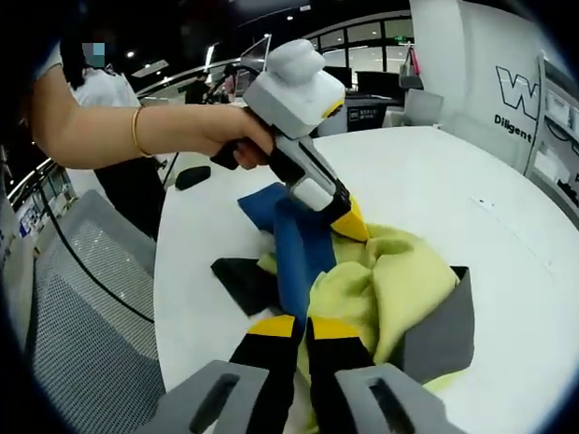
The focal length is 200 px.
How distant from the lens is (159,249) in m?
0.27

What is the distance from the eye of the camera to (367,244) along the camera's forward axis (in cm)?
19.3

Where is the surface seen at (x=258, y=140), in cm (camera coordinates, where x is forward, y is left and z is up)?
(16.2, 2.8, 6.7)

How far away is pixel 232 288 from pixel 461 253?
301 mm

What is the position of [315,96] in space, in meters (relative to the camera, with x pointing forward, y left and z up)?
(0.131, -0.019, 0.093)

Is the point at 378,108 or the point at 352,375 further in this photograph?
the point at 378,108

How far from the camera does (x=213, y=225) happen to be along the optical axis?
0.989ft

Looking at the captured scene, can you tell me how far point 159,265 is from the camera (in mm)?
246

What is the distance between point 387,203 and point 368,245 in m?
0.14

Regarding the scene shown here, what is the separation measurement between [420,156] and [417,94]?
1.96m

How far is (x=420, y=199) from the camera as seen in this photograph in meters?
0.29

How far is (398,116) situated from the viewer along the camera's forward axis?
1776mm

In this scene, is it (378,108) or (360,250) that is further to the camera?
(378,108)

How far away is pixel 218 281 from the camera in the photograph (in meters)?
0.22

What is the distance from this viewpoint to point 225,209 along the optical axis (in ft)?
1.09

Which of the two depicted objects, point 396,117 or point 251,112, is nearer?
point 251,112

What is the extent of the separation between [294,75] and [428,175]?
38.1 centimetres

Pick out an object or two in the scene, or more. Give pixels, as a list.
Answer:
- white table (512, 235)
- bunched yellow-and-blue garment (390, 282)
